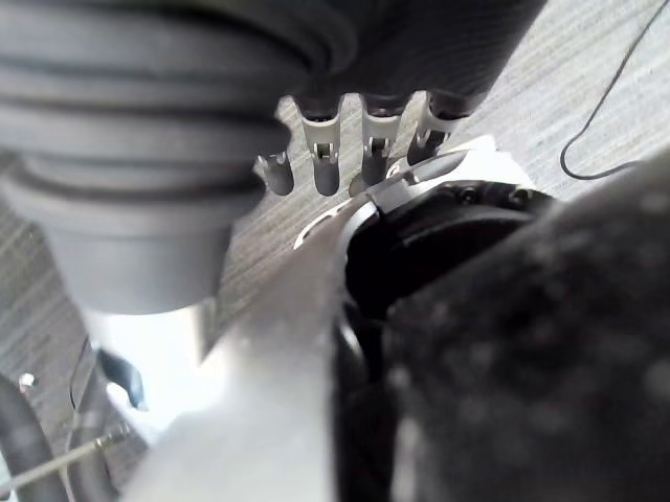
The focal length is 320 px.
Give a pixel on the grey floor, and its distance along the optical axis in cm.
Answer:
[585, 84], 54.4 cm

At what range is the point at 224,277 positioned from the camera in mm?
739

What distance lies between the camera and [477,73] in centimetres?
7.9

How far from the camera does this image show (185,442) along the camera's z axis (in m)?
0.044

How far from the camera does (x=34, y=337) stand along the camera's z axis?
0.854 m

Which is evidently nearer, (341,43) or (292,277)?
(341,43)

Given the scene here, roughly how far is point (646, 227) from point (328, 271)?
0.229 ft

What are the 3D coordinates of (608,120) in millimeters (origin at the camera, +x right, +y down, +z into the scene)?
(499, -253, 553)

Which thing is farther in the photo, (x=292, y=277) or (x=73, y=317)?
(x=73, y=317)

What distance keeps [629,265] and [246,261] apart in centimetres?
69.8

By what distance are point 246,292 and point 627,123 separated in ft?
2.648

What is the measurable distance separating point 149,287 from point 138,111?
0.023 m

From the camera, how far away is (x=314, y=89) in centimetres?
6.3

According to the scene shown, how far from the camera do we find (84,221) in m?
0.037

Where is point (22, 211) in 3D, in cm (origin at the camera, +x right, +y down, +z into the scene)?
(-3.8, -0.6, 3.9)

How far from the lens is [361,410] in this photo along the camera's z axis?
4.4 centimetres

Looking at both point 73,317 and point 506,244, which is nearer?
point 506,244

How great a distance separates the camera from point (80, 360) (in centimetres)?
84.8
